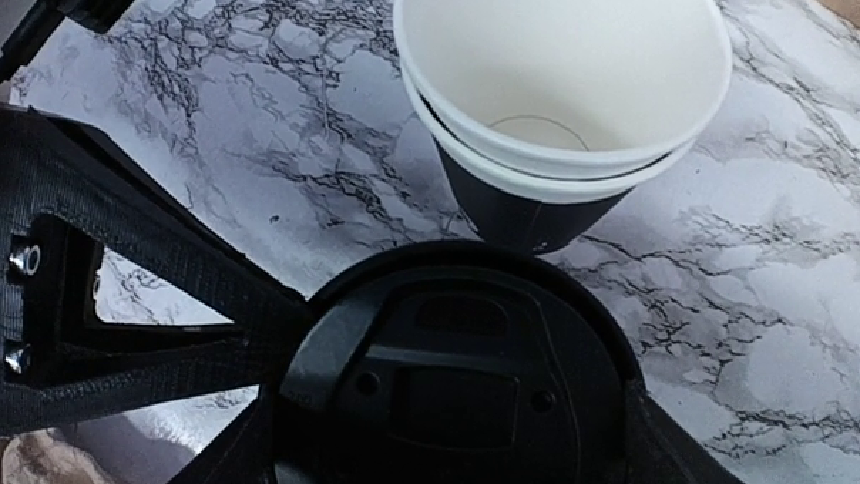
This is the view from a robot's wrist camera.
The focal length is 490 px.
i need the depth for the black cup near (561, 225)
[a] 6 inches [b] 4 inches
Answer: [a]
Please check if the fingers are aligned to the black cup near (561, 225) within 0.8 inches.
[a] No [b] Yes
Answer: [a]
